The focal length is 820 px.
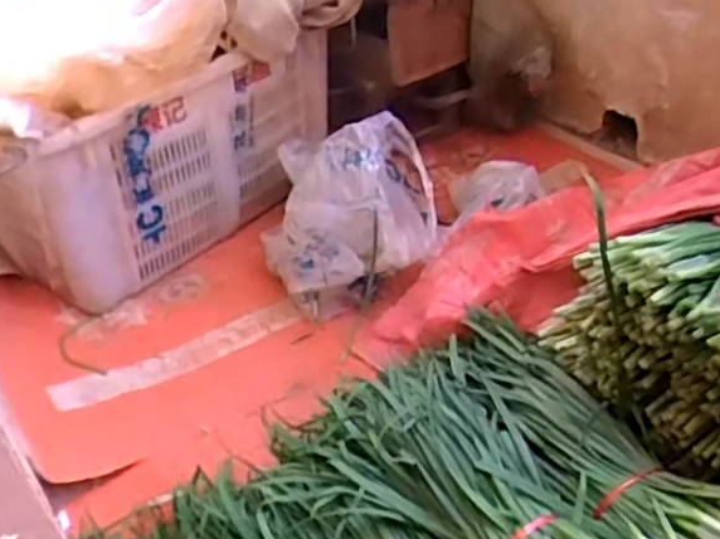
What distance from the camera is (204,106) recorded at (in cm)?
129.2

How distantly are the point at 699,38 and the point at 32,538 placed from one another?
1.189 m

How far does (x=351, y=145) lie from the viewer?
1283mm

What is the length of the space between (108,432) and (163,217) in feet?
1.222

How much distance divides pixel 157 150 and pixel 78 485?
508 mm

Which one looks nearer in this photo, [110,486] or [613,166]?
[110,486]

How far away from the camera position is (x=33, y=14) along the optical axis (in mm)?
1150

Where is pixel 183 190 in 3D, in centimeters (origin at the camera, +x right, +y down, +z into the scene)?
(-28.9, -12.9, 134.2)

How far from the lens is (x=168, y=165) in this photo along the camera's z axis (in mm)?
1296

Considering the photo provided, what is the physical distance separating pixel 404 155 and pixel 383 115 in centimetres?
10.6

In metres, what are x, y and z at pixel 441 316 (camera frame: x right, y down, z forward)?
(0.105, 0.061, 1.064)

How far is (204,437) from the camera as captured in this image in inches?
43.39

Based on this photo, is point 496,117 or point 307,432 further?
point 496,117

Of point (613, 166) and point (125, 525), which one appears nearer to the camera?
point (125, 525)

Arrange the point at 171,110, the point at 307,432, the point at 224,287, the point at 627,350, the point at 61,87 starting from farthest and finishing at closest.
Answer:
the point at 224,287 → the point at 171,110 → the point at 61,87 → the point at 307,432 → the point at 627,350

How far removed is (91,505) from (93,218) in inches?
17.59

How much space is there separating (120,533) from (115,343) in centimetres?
39.1

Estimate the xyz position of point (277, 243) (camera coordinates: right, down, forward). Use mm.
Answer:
(-136, -43, 1355)

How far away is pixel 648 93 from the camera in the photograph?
1429 millimetres

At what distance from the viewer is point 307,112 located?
1.508 meters

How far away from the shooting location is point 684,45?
4.330 ft

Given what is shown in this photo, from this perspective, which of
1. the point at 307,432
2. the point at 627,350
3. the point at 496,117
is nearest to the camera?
the point at 627,350

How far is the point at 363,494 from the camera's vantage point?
81.8 centimetres
